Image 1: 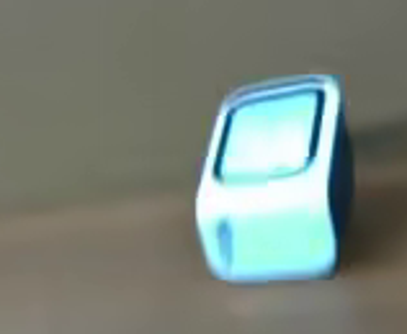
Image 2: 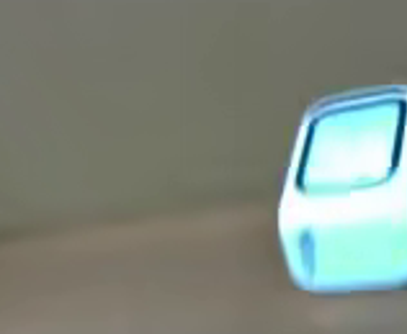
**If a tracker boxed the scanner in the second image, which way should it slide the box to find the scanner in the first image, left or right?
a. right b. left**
b

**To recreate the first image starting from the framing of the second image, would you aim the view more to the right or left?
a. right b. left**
a

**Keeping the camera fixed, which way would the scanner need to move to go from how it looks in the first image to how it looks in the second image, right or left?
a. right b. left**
a

